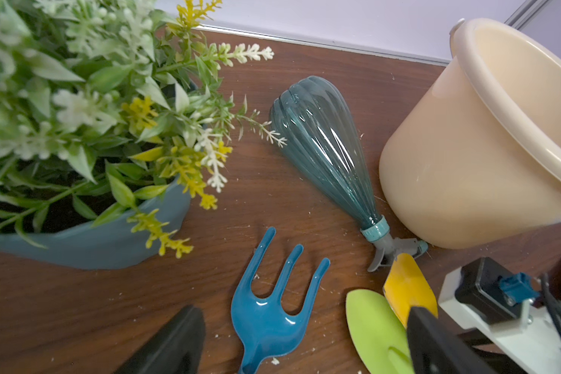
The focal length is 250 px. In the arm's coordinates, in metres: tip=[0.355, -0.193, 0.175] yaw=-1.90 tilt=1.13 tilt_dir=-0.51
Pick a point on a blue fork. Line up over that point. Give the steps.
Blue fork: at (270, 332)
Going straight down, the gripper lands at: (238, 337)
Error right in the image ≈ 0.026 m
Error up in the image ≈ 0.005 m
Image right, in the arm's axes = (cos(yaw), sin(yaw)) = (cos(-1.90), sin(-1.90)) = (-0.323, -0.946)
Image up, in the arm's axes = (-sin(yaw), cos(yaw)) = (0.946, -0.323)
Move = error right × image right + error up × image up = 0.026 × (-0.323, -0.946) + 0.005 × (0.946, -0.323) = (-0.004, -0.026) m
Goal = tip + move = (0.355, -0.193) + (-0.004, -0.026) = (0.351, -0.219) m
Distance to move = √((-0.004)² + (-0.026)²) = 0.026 m
Lined up already (within 0.02 m)? 0.026 ≥ 0.02, so no
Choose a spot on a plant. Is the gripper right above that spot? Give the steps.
Plant: at (80, 114)
Going straight down, the gripper lands at: (238, 337)
Error right in the image ≈ -0.086 m
Error up in the image ≈ 0.049 m
Image right, in the arm's axes = (cos(yaw), sin(yaw)) = (cos(-1.90), sin(-1.90)) = (-0.323, -0.946)
Image up, in the arm's axes = (-sin(yaw), cos(yaw)) = (0.946, -0.323)
Move = error right × image right + error up × image up = -0.086 × (-0.323, -0.946) + 0.049 × (0.946, -0.323) = (0.074, 0.066) m
Goal = tip + move = (0.355, -0.193) + (0.074, 0.066) = (0.429, -0.127) m
Distance to move = √(0.074² + 0.066²) = 0.099 m
Lined up (within 0.02 m)? 0.099 ≥ 0.02, so no
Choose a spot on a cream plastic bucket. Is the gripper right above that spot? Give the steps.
Cream plastic bucket: at (511, 153)
Going straight down, the gripper lands at: (238, 337)
Error right in the image ≈ 0.165 m
Error up in the image ≈ 0.104 m
Image right, in the arm's axes = (cos(yaw), sin(yaw)) = (cos(-1.90), sin(-1.90)) = (-0.323, -0.946)
Image up, in the arm's axes = (-sin(yaw), cos(yaw)) = (0.946, -0.323)
Move = error right × image right + error up × image up = 0.165 × (-0.323, -0.946) + 0.104 × (0.946, -0.323) = (0.045, -0.190) m
Goal = tip + move = (0.355, -0.193) + (0.045, -0.190) = (0.400, -0.383) m
Distance to move = √(0.045² + (-0.190)²) = 0.195 m
Lined up (within 0.02 m)? 0.195 ≥ 0.02, so no
